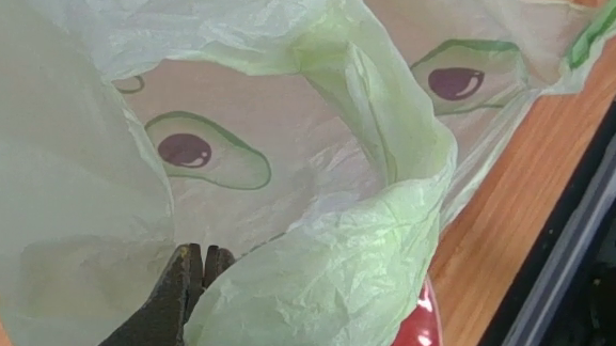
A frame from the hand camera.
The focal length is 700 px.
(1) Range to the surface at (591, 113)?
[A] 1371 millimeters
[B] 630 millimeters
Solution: B
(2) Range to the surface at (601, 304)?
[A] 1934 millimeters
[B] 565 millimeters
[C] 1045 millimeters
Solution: B
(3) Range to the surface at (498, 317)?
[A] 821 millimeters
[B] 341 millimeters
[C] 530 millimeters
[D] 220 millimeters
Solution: C
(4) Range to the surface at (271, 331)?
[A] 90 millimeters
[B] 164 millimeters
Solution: A
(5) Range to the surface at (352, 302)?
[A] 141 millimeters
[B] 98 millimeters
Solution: B
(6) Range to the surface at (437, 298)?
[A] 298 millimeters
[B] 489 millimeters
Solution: B
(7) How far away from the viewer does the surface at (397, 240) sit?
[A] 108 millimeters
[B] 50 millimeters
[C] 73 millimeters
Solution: A
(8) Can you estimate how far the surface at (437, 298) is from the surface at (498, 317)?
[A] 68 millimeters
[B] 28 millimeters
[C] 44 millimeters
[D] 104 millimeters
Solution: A
